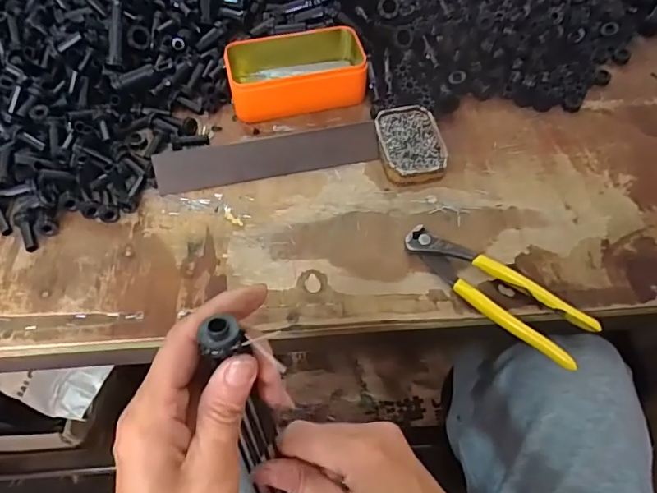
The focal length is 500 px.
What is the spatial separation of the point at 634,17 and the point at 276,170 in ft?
1.521

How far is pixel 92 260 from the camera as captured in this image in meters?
0.444

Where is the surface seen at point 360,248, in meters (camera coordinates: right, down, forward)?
(0.029, 0.002, 0.455)

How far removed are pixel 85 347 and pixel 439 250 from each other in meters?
0.306

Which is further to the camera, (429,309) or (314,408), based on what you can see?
(314,408)

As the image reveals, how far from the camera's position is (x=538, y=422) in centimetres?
42.8

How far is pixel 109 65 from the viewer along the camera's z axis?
20.91 inches

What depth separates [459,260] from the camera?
1.452 feet

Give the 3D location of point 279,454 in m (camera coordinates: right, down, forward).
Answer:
(-0.029, 0.124, 0.300)

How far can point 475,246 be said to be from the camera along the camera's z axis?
45.1cm

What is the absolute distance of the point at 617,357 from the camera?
1.458 ft

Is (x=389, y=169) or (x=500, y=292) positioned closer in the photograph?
(x=500, y=292)

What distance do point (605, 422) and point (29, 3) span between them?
0.694 meters

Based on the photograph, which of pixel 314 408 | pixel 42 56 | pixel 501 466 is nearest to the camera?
pixel 501 466

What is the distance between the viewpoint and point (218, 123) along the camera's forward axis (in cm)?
53.3

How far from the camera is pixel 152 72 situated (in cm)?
52.0

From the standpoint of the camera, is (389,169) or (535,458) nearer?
(535,458)

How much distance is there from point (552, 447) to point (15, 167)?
0.542m

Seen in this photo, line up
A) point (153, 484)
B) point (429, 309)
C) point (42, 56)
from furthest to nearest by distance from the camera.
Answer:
point (42, 56) → point (429, 309) → point (153, 484)

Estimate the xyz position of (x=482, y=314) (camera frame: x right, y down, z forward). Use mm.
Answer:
(127, 56, 413)

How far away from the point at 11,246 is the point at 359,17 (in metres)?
0.428

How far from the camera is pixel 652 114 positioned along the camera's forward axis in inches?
20.60

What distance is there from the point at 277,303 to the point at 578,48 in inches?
17.24
